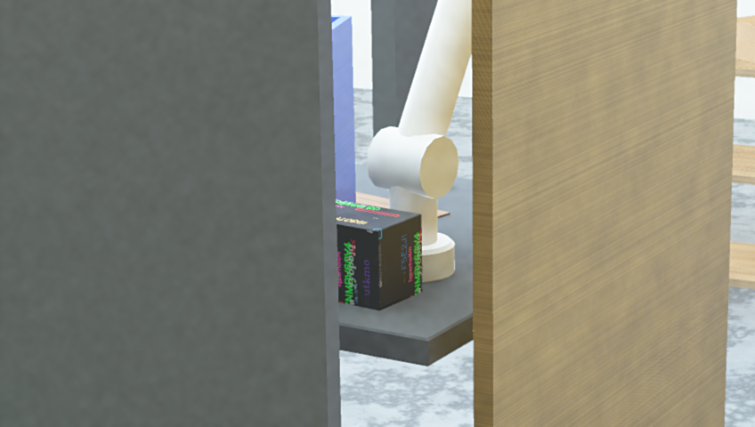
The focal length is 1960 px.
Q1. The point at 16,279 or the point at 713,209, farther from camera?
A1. point at 713,209

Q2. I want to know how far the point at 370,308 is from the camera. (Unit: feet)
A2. 6.1

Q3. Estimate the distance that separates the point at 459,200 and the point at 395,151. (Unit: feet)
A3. 1.1

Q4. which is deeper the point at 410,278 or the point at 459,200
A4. point at 459,200

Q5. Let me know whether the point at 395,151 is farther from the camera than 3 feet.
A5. yes

